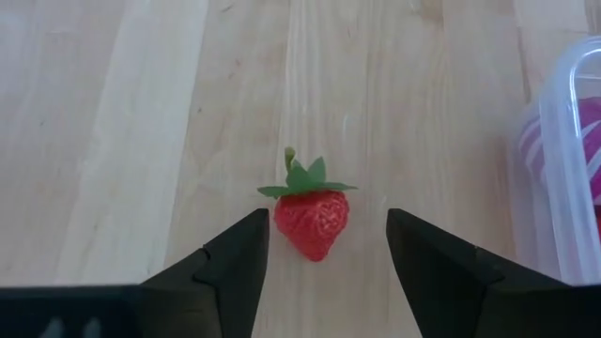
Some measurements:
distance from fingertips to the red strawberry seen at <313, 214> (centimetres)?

1.3 cm

